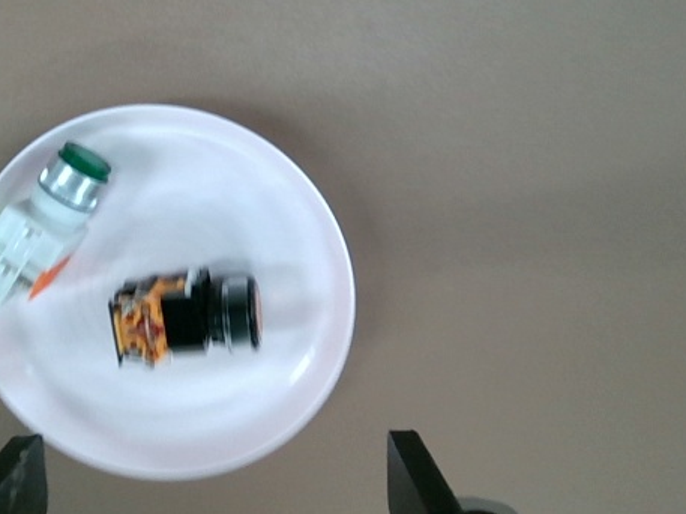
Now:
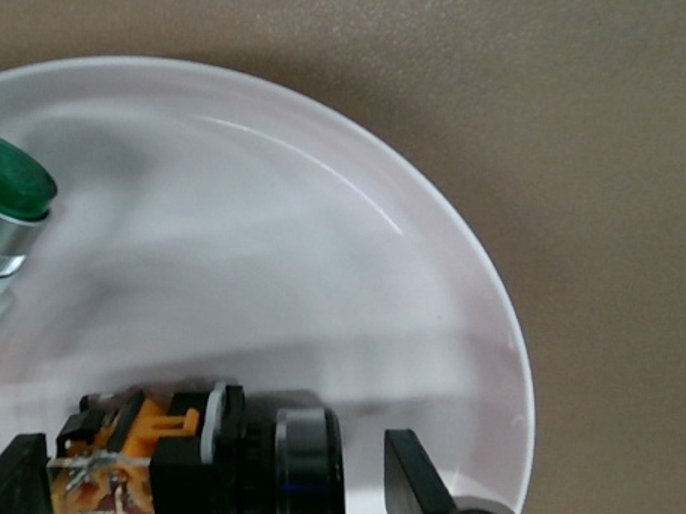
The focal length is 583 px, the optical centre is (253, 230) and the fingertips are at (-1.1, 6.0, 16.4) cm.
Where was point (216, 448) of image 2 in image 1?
[192, 290]
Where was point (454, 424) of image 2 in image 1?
[312, 290]
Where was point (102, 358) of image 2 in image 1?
[134, 259]
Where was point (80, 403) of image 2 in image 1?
[123, 283]
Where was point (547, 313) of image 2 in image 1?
[369, 245]
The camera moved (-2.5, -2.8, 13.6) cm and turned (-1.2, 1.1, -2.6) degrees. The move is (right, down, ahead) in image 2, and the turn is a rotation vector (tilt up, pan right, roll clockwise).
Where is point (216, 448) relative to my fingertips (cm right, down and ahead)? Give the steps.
Match in image 1: (192, 290)
Lens distortion: small
With the camera's turn undone = (192, 290) rotated by (1.2, -1.1, 2.6) degrees = (178, 275)
Shift in y = 275 - 448 = -173 px
Pixels from centre = 275 - 230 = 45 px
Depth = (focal length * move down - pixels from centre * move ahead) / shift = (583 * (-2.8) - 45 * 13.6) / (-173) = (-1632.4 - 612) / (-173) = -2244.4 / (-173) = 13.0 cm
Right of the camera = (x - centre x) * depth / focal length = (216 - 253) * 13.0 / 583 = -0.8 cm
Down from the camera = (y - centre y) * depth / focal length = (448 - 230) * 13.0 / 583 = 4.9 cm
Offset = (right, down, depth) - fingertips = (-0.8, 4.9, 13.0) - (-1.1, 6.0, 16.4) = (0.3, -1.1, -3.4) cm
Between the fingers? maybe
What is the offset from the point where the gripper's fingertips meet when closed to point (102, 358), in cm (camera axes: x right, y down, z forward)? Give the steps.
Match in image 1: (134, 259)
Lens distortion: small
With the camera's turn undone = (134, 259) rotated by (1.2, -1.1, 2.6) degrees = (121, 241)
Shift in y = 241 - 358 = -117 px
Pixels from centre = 241 - 230 = 11 px
Depth = (focal length * move down - pixels from centre * move ahead) / shift = (583 * (-2.8) - 11 * 13.6) / (-117) = (-1632.4 - 149.6) / (-117) = -1782 / (-117) = 15.2 cm
Right of the camera = (x - centre x) * depth / focal length = (102 - 253) * 15.2 / 583 = -3.9 cm
Down from the camera = (y - centre y) * depth / focal length = (358 - 230) * 15.2 / 583 = 3.3 cm
Offset = (right, down, depth) - fingertips = (-3.9, 3.3, 15.2) - (-1.1, 6.0, 16.4) = (-2.8, -2.7, -1.2) cm
Between the fingers? no
